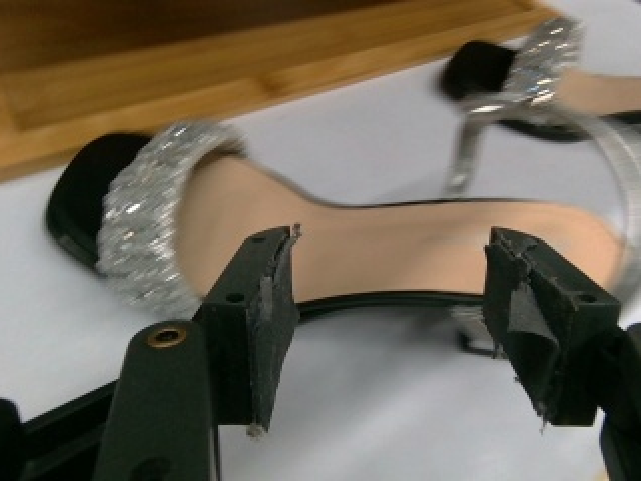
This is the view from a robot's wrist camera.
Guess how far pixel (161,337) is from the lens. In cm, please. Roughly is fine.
7 cm.
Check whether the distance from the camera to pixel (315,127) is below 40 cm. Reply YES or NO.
YES.
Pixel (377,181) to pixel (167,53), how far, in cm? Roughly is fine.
16 cm.
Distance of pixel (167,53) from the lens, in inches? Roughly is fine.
11 in.
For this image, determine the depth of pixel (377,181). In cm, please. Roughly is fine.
25 cm.
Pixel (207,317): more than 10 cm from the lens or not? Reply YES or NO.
NO.
